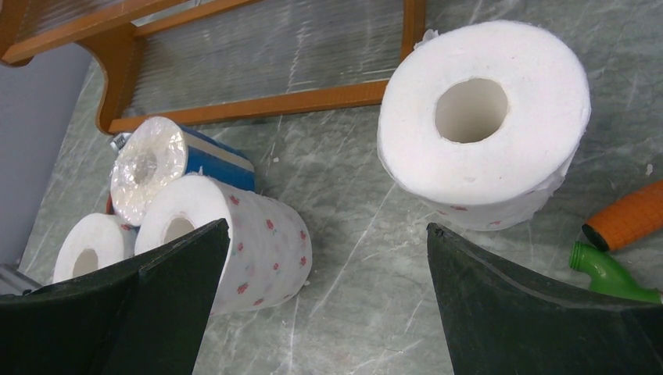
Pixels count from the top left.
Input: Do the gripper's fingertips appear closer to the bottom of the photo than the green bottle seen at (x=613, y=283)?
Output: No.
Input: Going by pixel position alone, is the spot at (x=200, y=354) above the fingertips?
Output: No.
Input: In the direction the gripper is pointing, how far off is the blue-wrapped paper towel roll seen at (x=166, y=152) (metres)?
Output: Around 0.148 metres forward.
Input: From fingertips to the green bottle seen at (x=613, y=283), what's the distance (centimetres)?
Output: 20.0 centimetres from the fingertips.
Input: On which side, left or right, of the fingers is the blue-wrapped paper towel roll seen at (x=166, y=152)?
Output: Hmm, left.
